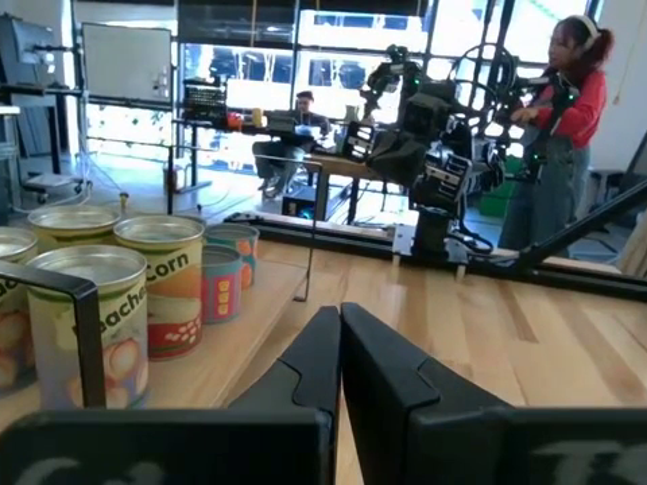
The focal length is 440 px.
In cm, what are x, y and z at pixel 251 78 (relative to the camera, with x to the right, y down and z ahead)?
(-65.2, -147.1, 389.3)

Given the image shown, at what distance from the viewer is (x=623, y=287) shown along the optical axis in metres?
0.708

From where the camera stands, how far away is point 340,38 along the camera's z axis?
12.916ft

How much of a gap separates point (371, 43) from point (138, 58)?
2.042m

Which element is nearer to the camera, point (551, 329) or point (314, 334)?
point (314, 334)

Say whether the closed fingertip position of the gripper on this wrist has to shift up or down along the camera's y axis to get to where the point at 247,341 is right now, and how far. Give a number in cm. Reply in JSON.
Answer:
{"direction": "down", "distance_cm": 6.7}

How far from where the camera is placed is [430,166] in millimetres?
631

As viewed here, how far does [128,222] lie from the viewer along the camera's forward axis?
336 mm

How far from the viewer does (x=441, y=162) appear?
24.85 inches

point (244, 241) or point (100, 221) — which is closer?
point (100, 221)

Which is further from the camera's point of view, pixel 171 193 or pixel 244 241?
pixel 171 193

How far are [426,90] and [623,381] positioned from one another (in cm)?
42.7

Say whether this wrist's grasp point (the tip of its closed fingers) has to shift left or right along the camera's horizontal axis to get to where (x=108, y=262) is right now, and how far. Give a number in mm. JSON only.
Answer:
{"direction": "left", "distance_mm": 137}

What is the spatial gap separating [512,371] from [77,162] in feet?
13.733

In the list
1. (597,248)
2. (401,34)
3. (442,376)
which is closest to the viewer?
(442,376)

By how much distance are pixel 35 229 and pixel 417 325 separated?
41.6 cm

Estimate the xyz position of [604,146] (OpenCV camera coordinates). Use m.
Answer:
(2.323, -0.799, 3.743)

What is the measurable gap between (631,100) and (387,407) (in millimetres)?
4515

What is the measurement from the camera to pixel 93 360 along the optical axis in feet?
0.516

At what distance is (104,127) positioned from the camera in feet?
12.573

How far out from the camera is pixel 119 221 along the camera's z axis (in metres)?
0.338

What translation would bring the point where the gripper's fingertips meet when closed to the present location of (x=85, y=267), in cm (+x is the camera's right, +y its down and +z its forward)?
(-14.5, -0.5, 14.0)

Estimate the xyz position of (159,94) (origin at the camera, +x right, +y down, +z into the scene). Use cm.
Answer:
(-142.9, -128.6, 371.8)

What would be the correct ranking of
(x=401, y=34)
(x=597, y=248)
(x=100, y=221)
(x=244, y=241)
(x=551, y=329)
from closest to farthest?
(x=100, y=221) → (x=244, y=241) → (x=551, y=329) → (x=597, y=248) → (x=401, y=34)

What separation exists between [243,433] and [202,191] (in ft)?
12.762

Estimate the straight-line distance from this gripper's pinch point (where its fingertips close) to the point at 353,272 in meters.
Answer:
0.579

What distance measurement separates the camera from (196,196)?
3702 millimetres
